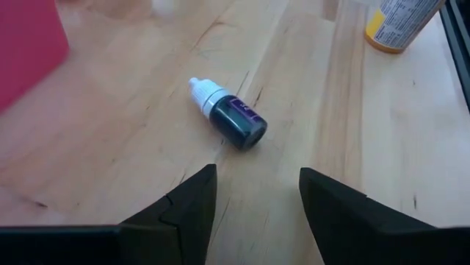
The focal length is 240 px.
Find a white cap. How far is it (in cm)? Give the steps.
Location: (208, 94)
Edges: (195, 102), (213, 82)
Size in pixels = √((213 − 195)² + (102 − 82)²) = 27 px
Actual size ≈ 1.4 cm
Distance from the camera = focal length × actual size ÷ size in pixels = 240 × 1.4 ÷ 27 = 12.4 cm
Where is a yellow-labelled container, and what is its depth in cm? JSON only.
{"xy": [400, 22], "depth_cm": 17.0}
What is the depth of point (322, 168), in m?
0.127
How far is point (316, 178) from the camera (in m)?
0.091
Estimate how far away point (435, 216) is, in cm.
12.0
